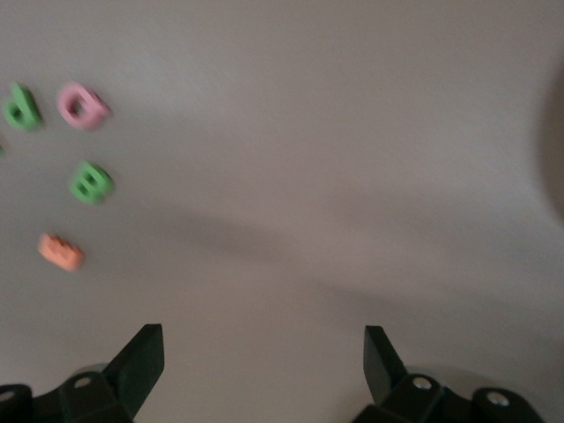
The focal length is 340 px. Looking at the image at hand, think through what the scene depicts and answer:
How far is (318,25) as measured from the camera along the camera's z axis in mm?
251

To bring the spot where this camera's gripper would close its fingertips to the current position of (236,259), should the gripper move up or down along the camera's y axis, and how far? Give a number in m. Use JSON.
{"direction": "up", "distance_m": 0.024}

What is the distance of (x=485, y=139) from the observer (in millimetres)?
253

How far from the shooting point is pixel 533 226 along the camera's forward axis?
261mm

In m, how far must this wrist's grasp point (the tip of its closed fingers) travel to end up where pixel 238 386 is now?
0.186

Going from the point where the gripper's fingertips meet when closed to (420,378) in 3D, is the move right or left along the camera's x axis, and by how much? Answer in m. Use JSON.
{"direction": "right", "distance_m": 0.053}

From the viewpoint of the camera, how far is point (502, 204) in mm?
260

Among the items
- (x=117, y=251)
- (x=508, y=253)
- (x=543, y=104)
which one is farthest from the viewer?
(x=117, y=251)

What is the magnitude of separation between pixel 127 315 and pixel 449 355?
29.1 centimetres

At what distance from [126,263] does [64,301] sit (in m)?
0.079

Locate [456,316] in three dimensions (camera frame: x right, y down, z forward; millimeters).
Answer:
(143, 84, 282)

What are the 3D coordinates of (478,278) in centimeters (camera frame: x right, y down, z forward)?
(15.6, 5.1, 27.3)

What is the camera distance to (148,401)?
33.5 centimetres

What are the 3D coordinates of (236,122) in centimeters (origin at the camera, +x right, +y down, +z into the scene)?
(-3.8, -7.4, 27.2)

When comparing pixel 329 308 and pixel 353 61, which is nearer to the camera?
pixel 353 61

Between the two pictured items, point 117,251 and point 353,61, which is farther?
point 117,251

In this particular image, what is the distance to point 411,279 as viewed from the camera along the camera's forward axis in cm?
28.0

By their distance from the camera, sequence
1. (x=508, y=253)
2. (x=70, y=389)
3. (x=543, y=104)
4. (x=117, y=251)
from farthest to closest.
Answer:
(x=117, y=251) → (x=508, y=253) → (x=543, y=104) → (x=70, y=389)

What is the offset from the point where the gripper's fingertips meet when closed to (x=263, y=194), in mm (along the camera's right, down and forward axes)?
(-7, -79, 116)

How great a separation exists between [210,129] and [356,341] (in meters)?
0.218

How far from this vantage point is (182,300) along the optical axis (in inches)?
12.13

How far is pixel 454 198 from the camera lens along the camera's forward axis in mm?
264

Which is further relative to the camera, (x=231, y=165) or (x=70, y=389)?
(x=231, y=165)

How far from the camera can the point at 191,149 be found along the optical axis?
0.920 feet

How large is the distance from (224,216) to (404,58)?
0.185 metres

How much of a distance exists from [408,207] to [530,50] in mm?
136

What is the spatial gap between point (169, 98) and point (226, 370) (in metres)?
0.246
